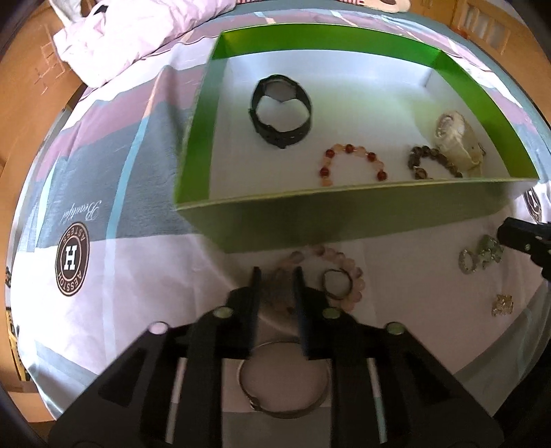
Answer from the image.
<question>Range to point (457, 201)?
1. 8.9 centimeters
2. 5.1 centimeters</question>
<answer>1. 8.9 centimeters</answer>
<question>Range to point (220, 134)?
1. 84.9 centimeters
2. 26.1 centimeters
3. 47.1 centimeters
4. 14.4 centimeters</question>
<answer>4. 14.4 centimeters</answer>
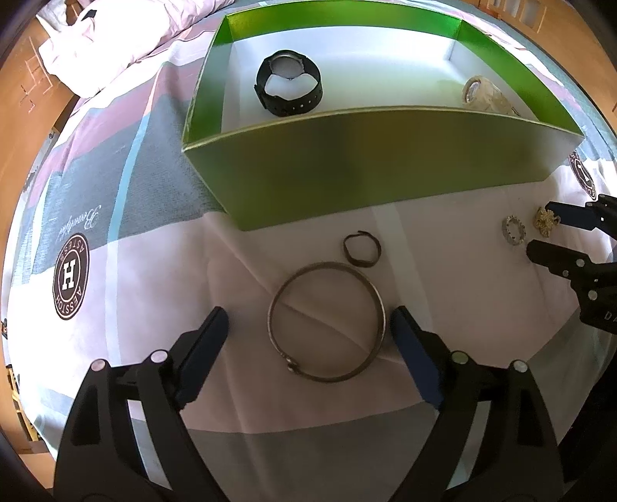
<question>Range to point (293, 261)?
1. 27.0 centimeters
2. 12.6 centimeters</question>
<answer>2. 12.6 centimeters</answer>
<question>Range to point (166, 241)?
1. 45.0 centimeters
2. 13.5 centimeters
3. 30.1 centimeters
4. 20.1 centimeters</question>
<answer>2. 13.5 centimeters</answer>
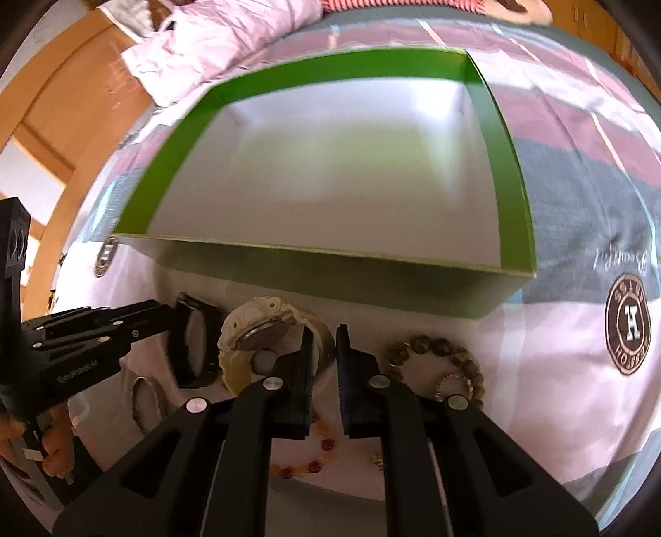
<question>Range to point (217, 238)?
1. 20.9 centimeters
2. 9.8 centimeters</question>
<answer>1. 20.9 centimeters</answer>
<question>Range to point (191, 450)?
1. 12.3 centimeters
2. 6.3 centimeters
3. 8.8 centimeters
4. 4.5 centimeters</question>
<answer>4. 4.5 centimeters</answer>
